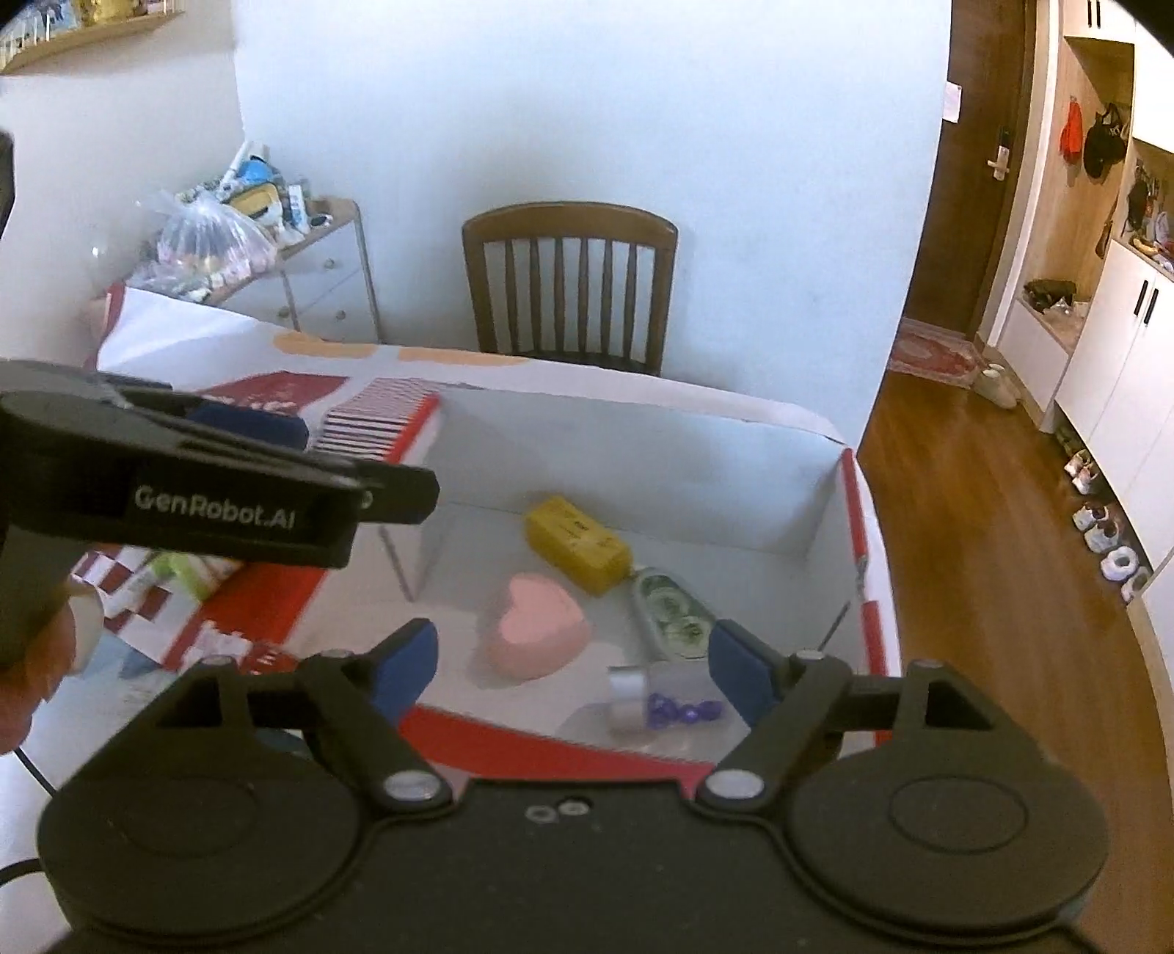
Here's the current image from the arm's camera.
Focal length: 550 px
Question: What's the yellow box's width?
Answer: 4 cm

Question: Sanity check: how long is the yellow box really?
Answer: 8 cm

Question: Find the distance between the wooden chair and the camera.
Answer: 117 cm

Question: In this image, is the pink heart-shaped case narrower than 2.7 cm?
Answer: no

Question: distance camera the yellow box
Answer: 36 cm

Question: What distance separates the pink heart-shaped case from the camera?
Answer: 32 cm

